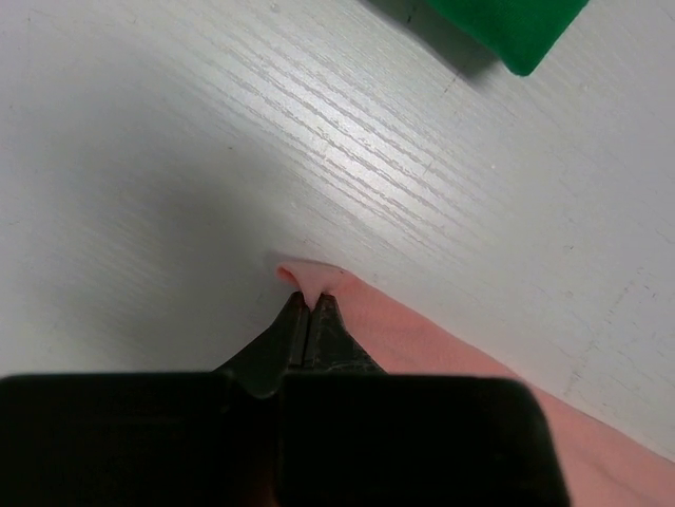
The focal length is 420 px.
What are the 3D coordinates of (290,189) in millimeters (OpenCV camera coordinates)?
(-13, -23, 140)

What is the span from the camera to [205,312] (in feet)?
0.478

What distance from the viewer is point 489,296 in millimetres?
162

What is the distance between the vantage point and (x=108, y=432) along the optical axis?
0.032 metres

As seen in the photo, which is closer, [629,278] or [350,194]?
[350,194]

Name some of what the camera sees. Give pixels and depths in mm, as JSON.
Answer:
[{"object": "pink cloth", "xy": [422, 338], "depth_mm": 160}]

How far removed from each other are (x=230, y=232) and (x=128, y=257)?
0.113ft

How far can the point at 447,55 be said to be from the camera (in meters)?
0.138

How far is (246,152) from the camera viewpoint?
5.32 inches

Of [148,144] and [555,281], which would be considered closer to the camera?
[148,144]

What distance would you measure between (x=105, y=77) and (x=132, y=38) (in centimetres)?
1.4

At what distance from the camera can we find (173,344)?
14.7 cm

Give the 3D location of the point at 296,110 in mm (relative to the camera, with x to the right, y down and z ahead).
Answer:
(-11, -48, 135)

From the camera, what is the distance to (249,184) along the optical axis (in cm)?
13.8

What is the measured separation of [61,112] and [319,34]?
82mm

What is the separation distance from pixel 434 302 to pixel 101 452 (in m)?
0.140

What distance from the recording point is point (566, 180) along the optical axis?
0.510ft

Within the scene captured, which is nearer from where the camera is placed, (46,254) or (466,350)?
(46,254)
